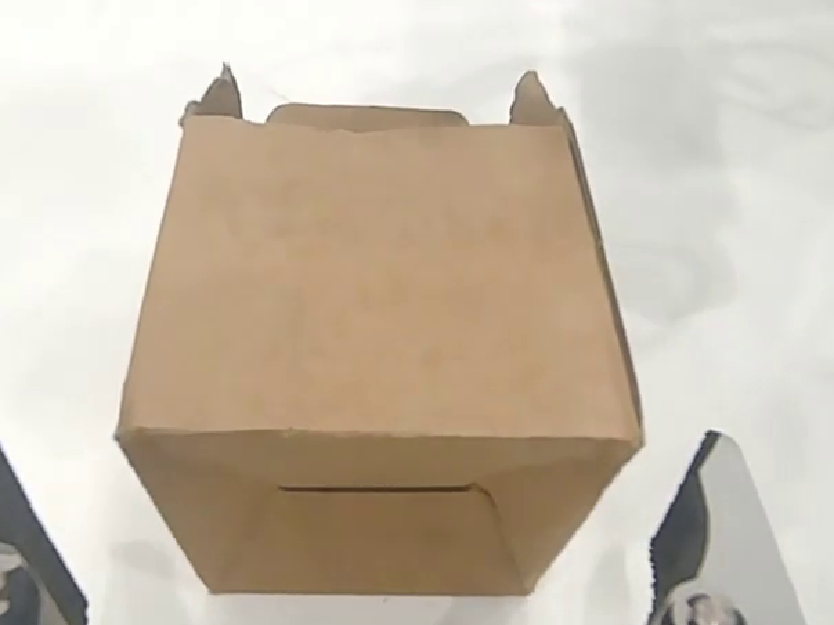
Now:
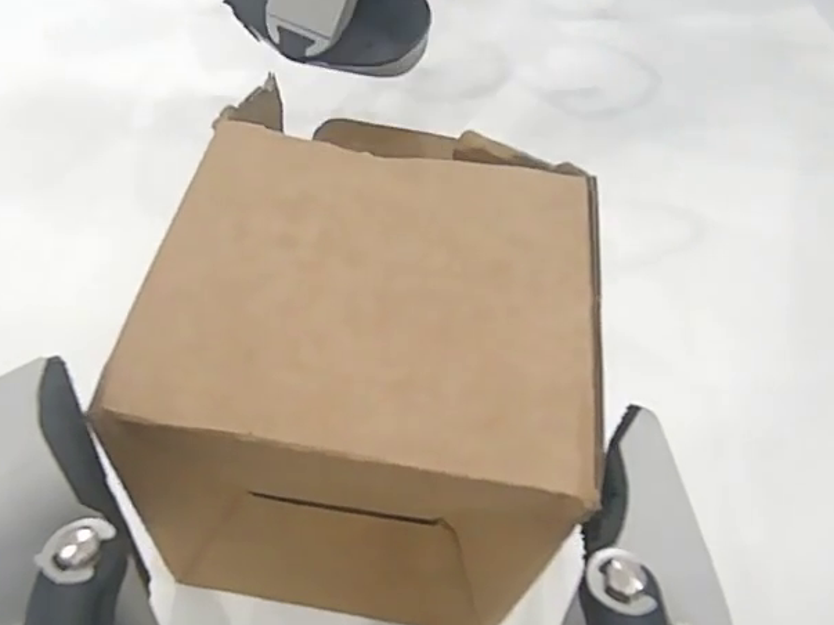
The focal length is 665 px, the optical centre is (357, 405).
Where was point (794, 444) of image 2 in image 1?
out of view
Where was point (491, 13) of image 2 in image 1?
out of view
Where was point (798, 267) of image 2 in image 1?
out of view
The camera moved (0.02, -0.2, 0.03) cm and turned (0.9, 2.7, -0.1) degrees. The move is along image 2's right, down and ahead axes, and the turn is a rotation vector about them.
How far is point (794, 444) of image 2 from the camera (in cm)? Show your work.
In image 1: out of view, so can't triangulate
Estimated depth ~ 19.9 cm
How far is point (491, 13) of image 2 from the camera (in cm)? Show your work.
In image 1: out of view, so can't triangulate
Estimated depth ~ 33.9 cm
